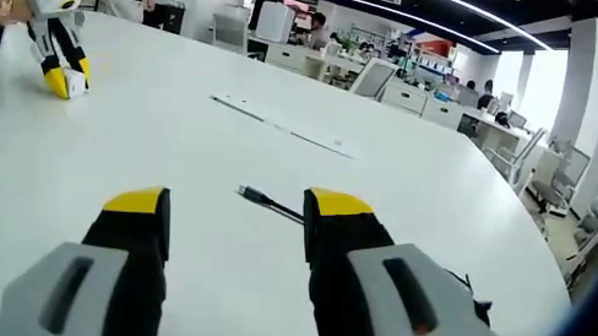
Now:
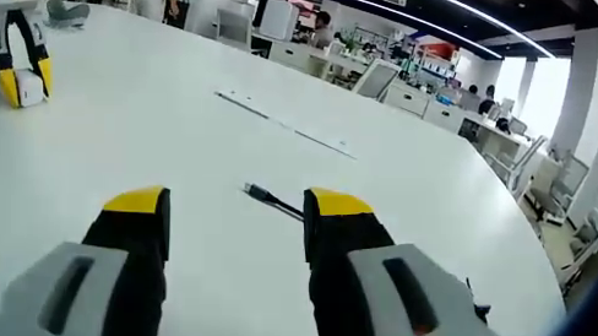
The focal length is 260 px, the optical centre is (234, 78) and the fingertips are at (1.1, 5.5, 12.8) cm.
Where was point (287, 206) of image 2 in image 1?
[282, 208]
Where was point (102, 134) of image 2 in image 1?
[100, 140]
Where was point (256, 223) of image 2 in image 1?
[253, 225]
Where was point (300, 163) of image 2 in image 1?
[296, 164]
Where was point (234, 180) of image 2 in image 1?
[230, 183]
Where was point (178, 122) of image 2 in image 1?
[174, 127]
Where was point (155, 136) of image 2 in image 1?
[151, 142]
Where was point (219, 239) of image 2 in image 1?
[214, 241]
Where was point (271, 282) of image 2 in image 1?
[266, 283]
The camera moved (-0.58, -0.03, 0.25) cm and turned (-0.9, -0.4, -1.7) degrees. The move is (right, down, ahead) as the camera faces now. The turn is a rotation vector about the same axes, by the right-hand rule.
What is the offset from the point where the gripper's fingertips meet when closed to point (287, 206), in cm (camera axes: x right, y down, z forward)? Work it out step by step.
Match in image 1: (282, 208)
Lens distortion: too large to triangulate
Depth by eye ≈ 23.3 cm
Right of the camera ≈ 5.3 cm
Down from the camera ≈ 12.9 cm
Offset = (right, down, depth) - fingertips = (5.3, 12.9, 23.3) - (1.1, 5.5, 12.8) = (4.2, 7.4, 10.5) cm
Between the fingers? no
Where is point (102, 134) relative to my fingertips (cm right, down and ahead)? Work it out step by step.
Match in image 1: (100, 140)
Lens distortion: too large to triangulate
Depth by eye ≈ 26.8 cm
Right of the camera ≈ -15.3 cm
Down from the camera ≈ 6.5 cm
Offset = (right, down, depth) - fingertips = (-15.3, 6.5, 26.8) - (1.1, 5.5, 12.8) = (-16.4, 1.0, 14.0) cm
Between the fingers? no
